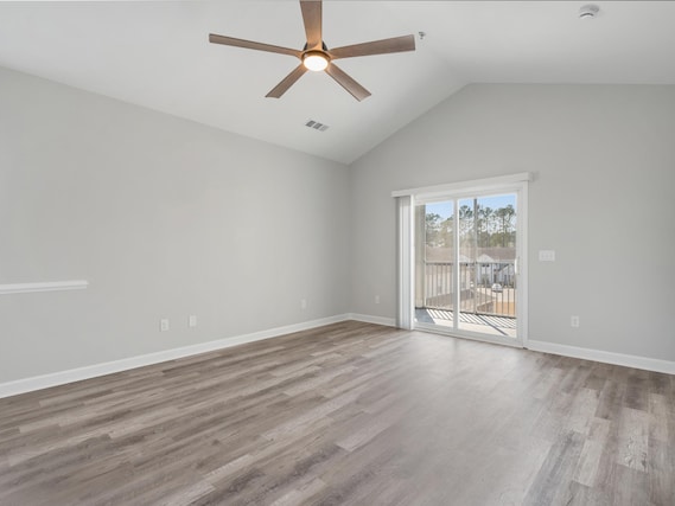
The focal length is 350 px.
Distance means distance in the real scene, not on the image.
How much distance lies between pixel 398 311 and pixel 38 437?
4465 mm

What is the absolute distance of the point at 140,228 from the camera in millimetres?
3978

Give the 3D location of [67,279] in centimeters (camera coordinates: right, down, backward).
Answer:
(-262, 25, -351)

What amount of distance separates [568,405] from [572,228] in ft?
7.18

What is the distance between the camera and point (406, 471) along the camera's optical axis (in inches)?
79.4

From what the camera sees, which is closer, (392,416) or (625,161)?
(392,416)

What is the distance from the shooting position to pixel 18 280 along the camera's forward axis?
3269mm

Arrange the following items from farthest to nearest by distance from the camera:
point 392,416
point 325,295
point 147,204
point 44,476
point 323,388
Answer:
point 325,295 → point 147,204 → point 323,388 → point 392,416 → point 44,476

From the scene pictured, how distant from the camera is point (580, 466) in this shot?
2.00m

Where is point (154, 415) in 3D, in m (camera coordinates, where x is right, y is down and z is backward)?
(-1.43, 1.27, -2.81)

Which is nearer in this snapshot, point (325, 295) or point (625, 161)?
point (625, 161)

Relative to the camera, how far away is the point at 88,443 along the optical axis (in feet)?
7.92

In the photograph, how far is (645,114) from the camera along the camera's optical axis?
140 inches

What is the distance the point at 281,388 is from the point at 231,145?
10.5 feet

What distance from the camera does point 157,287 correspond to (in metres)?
4.11

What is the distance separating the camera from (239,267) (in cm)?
487

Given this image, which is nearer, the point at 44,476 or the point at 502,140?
the point at 44,476

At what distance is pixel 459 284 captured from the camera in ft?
17.0

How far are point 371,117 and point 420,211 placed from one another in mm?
1665

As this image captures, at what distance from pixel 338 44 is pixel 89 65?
2.37m

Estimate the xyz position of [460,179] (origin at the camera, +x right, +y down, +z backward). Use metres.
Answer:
(1.80, -1.07, -5.01)

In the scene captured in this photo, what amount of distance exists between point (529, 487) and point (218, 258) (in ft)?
13.1

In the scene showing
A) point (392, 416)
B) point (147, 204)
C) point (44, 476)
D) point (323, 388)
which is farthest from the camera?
point (147, 204)
